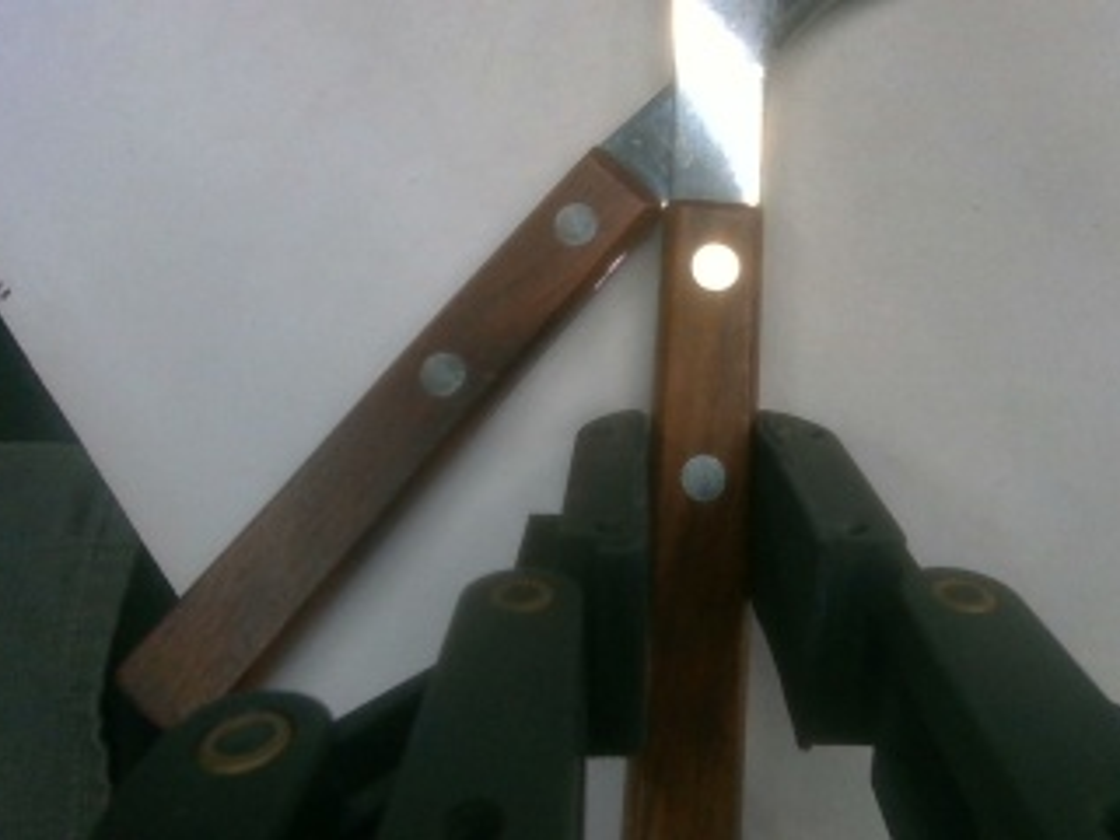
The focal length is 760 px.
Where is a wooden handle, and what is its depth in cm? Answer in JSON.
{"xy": [435, 393], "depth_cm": 10.4}
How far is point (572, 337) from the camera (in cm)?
11.2
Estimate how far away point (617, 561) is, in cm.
7.0
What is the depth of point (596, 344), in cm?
11.2
